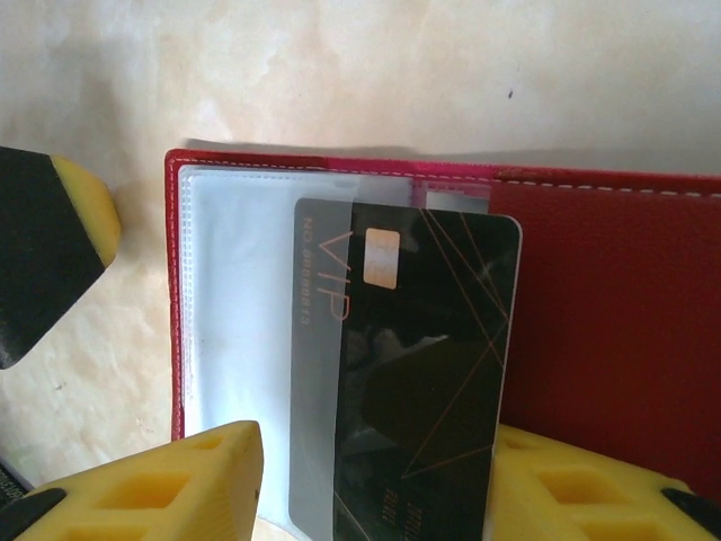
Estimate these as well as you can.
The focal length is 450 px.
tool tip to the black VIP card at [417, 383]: 21 millimeters
